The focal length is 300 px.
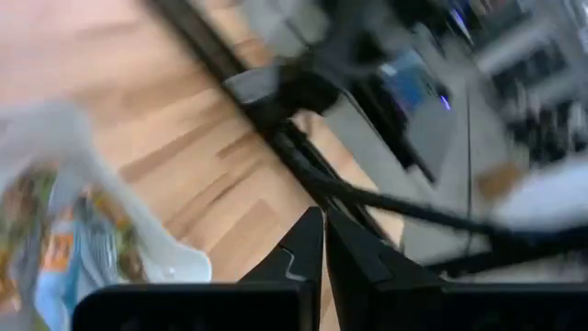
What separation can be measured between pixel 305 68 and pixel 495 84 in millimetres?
4710

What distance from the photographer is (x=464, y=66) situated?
412.2 centimetres

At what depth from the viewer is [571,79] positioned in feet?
11.96

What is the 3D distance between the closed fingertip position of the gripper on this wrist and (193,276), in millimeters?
187

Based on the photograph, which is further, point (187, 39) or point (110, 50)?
point (187, 39)

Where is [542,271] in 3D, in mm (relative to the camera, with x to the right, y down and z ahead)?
(317, 133, 380)

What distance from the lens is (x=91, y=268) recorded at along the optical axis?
25.0cm

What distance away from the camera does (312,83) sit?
39.4 cm

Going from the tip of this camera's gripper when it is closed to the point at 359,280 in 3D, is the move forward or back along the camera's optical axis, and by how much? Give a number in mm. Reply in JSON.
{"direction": "back", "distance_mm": 44}

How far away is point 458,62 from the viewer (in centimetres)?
410.5

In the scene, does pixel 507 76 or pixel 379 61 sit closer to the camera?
pixel 379 61

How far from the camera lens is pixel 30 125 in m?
0.23

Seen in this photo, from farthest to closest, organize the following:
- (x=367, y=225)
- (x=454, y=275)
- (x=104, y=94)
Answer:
(x=367, y=225)
(x=454, y=275)
(x=104, y=94)

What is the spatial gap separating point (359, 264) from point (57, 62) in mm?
401

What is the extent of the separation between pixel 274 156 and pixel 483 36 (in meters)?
4.51

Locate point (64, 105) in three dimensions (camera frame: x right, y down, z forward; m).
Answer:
(-0.182, -0.050, 0.232)

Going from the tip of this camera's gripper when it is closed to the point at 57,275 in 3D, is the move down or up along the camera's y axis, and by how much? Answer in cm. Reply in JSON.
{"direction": "down", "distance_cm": 6.1}

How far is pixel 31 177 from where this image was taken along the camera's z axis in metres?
0.24

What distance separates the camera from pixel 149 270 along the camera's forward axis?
0.28 m

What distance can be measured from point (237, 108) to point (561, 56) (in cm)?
476.5

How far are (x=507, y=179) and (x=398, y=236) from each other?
3.75 meters

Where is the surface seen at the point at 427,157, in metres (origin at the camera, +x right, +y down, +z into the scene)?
(0.327, -0.026, 0.739)

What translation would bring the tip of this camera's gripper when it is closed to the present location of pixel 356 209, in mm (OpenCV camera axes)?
(98, 54, 425)

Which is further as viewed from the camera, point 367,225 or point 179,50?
point 367,225

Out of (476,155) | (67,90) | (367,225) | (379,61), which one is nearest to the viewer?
(67,90)

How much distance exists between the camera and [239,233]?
1.239ft

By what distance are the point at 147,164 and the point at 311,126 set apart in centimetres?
31.9
